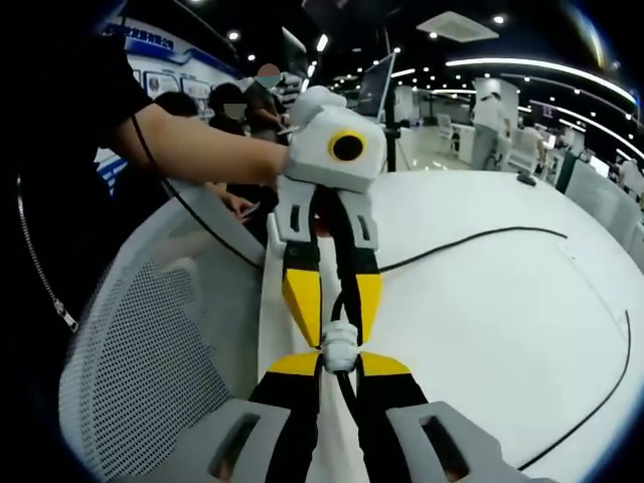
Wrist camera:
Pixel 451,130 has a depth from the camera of 331.0 cm.
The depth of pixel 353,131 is 14.2 cm.
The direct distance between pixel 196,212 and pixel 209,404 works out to 23.5 cm.
